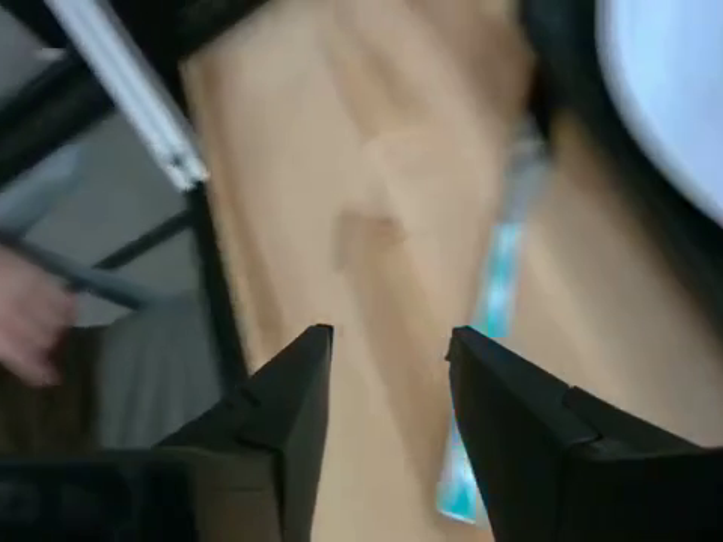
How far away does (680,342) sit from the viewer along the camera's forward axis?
17.7 centimetres

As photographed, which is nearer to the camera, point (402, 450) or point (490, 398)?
point (490, 398)

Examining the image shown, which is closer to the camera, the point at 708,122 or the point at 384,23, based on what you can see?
the point at 708,122

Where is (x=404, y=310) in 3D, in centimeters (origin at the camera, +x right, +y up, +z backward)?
(1.9, -1.8, -22.3)

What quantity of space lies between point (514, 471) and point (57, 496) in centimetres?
6.1

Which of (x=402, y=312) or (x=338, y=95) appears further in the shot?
(x=338, y=95)

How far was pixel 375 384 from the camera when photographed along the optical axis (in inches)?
8.60

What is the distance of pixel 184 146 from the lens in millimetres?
302

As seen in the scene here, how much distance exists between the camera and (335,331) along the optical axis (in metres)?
0.23

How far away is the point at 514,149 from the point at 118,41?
0.796ft

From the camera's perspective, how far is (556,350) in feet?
0.63

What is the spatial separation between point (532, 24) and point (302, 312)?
0.556 ft

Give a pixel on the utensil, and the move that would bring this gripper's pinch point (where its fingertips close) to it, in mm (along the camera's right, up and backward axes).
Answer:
(499, 283), offset (50, 13, -100)

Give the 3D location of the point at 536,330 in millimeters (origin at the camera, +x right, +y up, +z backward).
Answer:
(70, -24, -198)

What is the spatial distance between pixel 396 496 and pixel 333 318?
8.3 centimetres

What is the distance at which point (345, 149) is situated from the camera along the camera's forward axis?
0.26 m

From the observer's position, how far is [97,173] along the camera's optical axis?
34.4 centimetres

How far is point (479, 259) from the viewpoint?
216 mm
